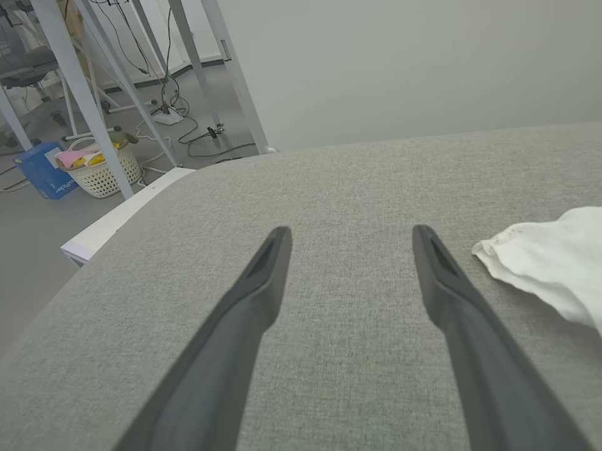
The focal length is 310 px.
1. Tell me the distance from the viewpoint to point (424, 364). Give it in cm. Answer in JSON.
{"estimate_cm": 14}
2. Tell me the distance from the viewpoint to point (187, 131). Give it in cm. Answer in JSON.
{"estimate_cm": 162}
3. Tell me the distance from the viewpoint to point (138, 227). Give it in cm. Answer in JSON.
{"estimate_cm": 33}
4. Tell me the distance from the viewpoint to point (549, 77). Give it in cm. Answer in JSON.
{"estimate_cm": 41}
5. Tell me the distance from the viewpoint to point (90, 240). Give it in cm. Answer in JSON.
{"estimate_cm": 70}
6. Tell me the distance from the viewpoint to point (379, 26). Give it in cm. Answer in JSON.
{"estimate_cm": 44}
